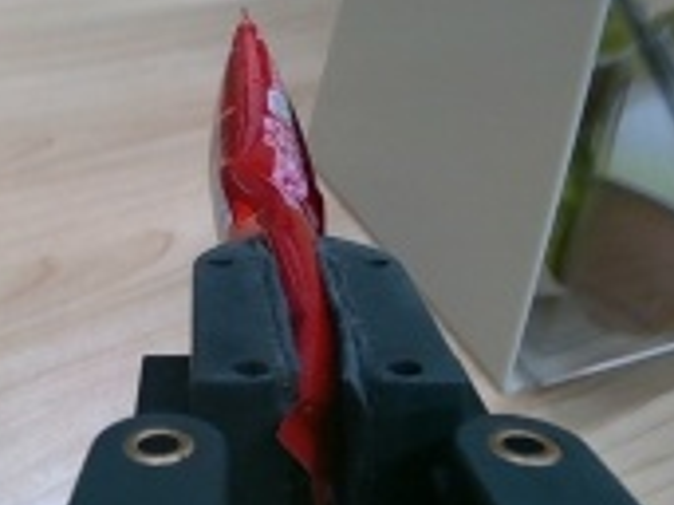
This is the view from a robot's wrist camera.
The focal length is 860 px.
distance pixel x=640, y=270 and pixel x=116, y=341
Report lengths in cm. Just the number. 14.8
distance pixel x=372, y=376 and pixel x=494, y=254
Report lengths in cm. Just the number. 19.0
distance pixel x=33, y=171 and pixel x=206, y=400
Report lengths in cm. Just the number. 24.3
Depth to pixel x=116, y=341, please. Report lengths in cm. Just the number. 24.9
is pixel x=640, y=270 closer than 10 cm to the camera no
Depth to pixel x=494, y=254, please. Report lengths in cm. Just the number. 26.2
